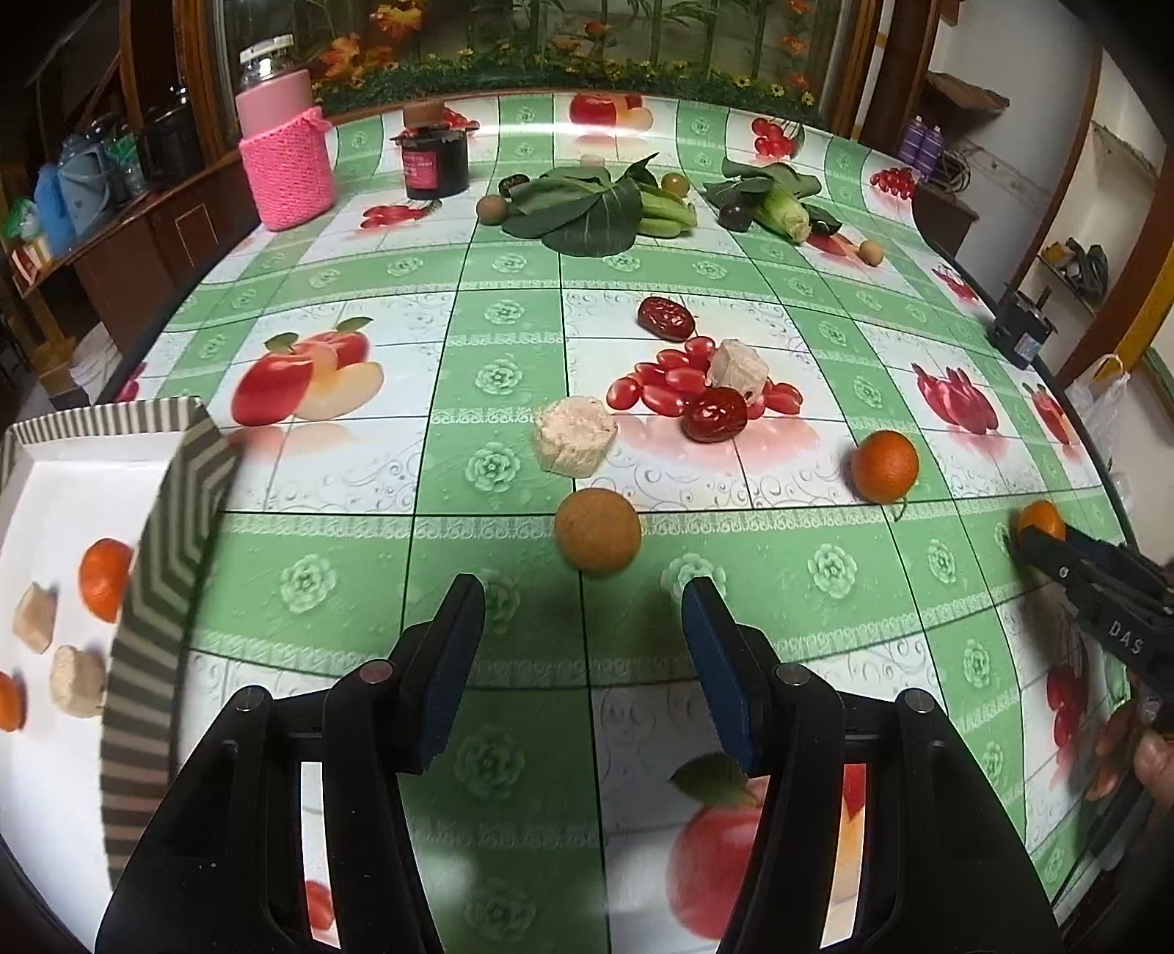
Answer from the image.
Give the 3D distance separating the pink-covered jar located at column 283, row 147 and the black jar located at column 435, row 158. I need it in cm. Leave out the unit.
13.6
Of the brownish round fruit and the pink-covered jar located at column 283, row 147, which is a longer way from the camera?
pink-covered jar
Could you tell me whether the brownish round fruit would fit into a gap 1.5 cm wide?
nope
